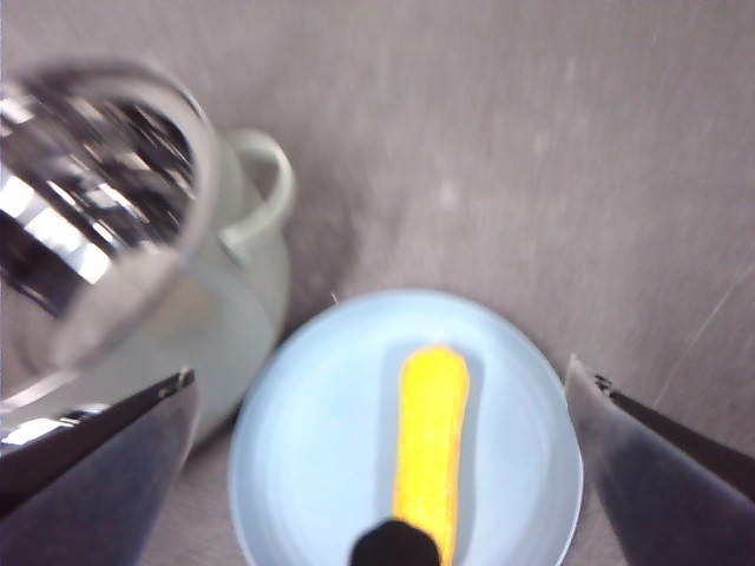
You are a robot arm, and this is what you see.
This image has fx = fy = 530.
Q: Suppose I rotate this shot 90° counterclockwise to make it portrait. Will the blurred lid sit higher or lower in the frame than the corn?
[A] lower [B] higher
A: A
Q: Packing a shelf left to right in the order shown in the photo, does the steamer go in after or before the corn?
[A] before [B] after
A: A
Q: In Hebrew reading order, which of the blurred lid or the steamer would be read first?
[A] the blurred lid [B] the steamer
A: B
